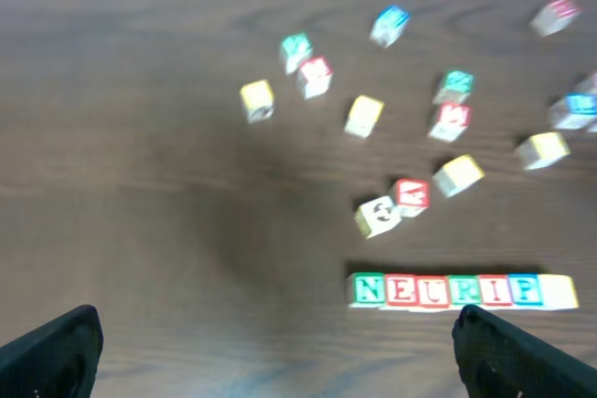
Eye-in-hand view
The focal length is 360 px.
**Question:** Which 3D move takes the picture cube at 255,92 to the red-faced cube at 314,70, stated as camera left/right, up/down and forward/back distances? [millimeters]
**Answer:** Right by 69 millimetres, up by 32 millimetres and forward by 17 millimetres

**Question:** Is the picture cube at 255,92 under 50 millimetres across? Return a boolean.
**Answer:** True

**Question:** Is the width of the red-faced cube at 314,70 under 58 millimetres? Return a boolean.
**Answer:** True

